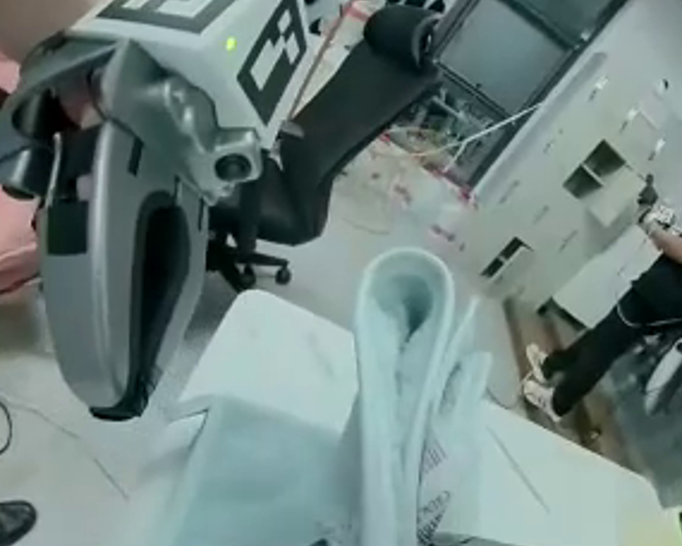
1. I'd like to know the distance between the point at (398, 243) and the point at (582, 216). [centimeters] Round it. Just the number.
131
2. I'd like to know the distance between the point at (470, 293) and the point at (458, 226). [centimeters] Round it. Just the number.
49
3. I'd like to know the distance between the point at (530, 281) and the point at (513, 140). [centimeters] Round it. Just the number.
113
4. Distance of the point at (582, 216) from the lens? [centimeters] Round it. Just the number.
223
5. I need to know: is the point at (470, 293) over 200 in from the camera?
No
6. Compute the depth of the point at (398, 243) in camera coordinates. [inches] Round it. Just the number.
97
